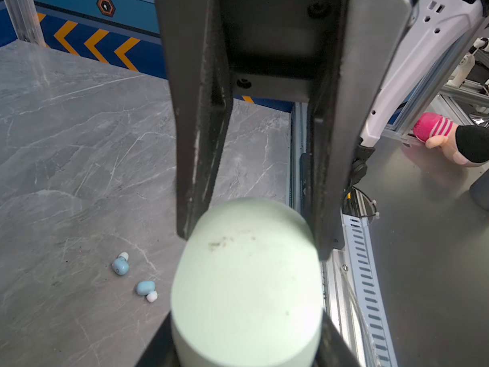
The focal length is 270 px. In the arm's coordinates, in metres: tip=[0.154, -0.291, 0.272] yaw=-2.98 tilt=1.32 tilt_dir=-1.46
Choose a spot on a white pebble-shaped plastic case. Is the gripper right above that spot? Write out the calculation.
White pebble-shaped plastic case: pixel (246, 293)
Spot straight below the gripper: (244, 313)
Error right in the image ≈ -0.005 m
Error up in the image ≈ -0.008 m, ignoring height (the point only appears above the landing spot because of the viewpoint)
Image right, in the arm's axes = (cos(yaw), sin(yaw)) = (cos(-2.98), sin(-2.98)) = (-0.987, -0.161)
Image up, in the arm's axes = (-sin(yaw), cos(yaw)) = (0.161, -0.987)
Move = error right * image right + error up * image up = -0.005 * (-0.987, -0.161) + (-0.008) * (0.161, -0.987) = (0.004, 0.009) m
New position = tip + move = (0.154, -0.291) + (0.004, 0.009) = (0.158, -0.282) m
Distance to move = sqrt(0.004^2 + 0.009^2) = 0.010 m
Lined up (within 0.02 m)? 0.010 < 0.02, so yes
